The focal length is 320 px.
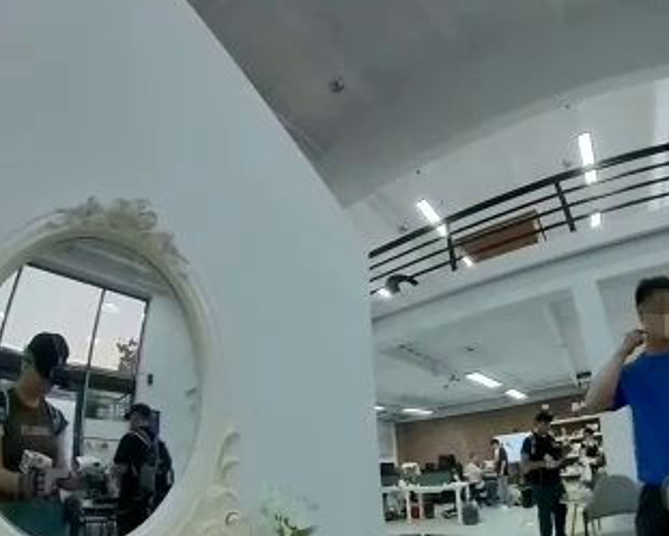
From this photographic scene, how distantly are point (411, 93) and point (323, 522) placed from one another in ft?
15.779

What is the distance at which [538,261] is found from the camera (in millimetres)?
2528

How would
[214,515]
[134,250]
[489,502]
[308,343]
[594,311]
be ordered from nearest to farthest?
[214,515] < [134,250] < [308,343] < [594,311] < [489,502]

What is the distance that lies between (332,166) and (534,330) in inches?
152.80

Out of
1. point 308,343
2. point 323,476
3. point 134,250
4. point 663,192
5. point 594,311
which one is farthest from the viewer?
point 663,192

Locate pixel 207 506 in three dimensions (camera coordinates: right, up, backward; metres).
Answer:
(-0.282, -0.446, -0.529)

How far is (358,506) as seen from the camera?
2.704ft

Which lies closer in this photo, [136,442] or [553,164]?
[136,442]

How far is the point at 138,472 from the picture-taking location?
0.513 m

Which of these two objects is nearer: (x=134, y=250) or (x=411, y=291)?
(x=134, y=250)

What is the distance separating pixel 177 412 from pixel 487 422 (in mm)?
5365

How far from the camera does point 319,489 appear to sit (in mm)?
750

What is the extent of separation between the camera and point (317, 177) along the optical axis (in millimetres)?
1393

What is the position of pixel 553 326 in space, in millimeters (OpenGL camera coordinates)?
(2481, -544, -3114)

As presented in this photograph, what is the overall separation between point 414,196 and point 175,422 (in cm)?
533.0

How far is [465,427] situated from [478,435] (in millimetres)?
275

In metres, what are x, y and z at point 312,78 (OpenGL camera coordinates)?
(-0.368, 2.580, -4.485)

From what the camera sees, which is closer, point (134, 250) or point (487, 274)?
point (134, 250)

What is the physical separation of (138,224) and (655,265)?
3.224m

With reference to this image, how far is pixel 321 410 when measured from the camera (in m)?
0.897

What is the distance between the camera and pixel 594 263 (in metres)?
2.248

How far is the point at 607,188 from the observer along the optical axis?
2738mm

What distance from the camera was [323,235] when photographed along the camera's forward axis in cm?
127.1
